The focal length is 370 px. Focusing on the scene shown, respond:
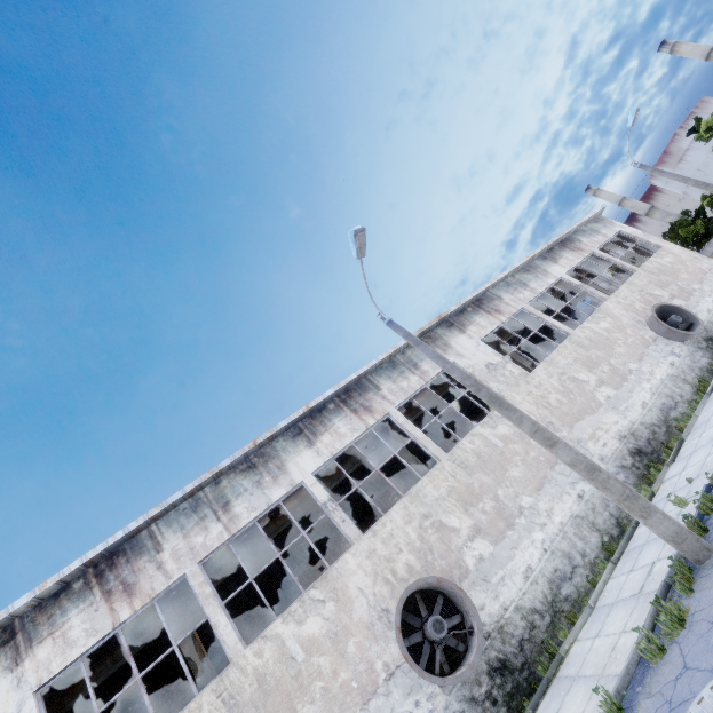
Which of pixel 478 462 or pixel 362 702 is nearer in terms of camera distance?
pixel 362 702

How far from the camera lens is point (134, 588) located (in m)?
10.1

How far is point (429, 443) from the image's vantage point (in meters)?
13.4

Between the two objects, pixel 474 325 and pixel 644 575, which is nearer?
pixel 644 575

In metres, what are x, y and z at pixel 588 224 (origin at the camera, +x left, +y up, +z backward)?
(-15.70, 8.87, -24.79)

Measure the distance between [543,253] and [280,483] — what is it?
20001 millimetres

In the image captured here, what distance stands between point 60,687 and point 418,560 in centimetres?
1111

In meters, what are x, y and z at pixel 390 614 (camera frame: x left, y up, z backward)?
(-0.92, -6.97, -9.90)

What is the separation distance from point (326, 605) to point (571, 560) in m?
7.34

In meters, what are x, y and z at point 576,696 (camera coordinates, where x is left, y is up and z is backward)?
(-4.40, -6.82, -7.35)

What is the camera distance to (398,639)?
9029 millimetres

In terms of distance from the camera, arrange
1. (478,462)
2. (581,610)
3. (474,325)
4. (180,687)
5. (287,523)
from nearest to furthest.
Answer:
(581,610) → (478,462) → (287,523) → (474,325) → (180,687)

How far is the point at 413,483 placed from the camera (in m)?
28.1

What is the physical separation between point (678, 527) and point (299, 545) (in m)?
20.9

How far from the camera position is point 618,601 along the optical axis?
8.70 metres

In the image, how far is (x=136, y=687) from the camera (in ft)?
48.4

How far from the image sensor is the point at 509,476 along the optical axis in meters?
12.6

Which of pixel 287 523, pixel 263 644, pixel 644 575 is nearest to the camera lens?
pixel 644 575

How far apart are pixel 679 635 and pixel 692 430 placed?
32.5ft

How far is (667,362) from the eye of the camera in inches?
651

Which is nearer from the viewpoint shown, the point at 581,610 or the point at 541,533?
the point at 581,610

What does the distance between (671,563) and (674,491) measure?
4.02 meters

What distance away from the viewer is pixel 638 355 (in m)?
16.8
